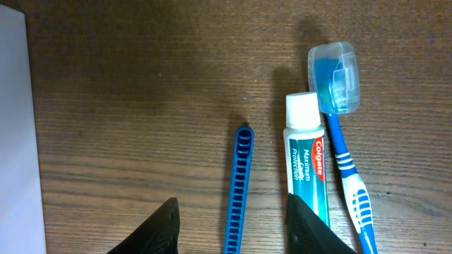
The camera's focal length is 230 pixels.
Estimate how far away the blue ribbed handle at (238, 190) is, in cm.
14.1
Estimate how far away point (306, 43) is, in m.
0.13
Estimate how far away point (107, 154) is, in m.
0.15
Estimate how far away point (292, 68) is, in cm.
13.5
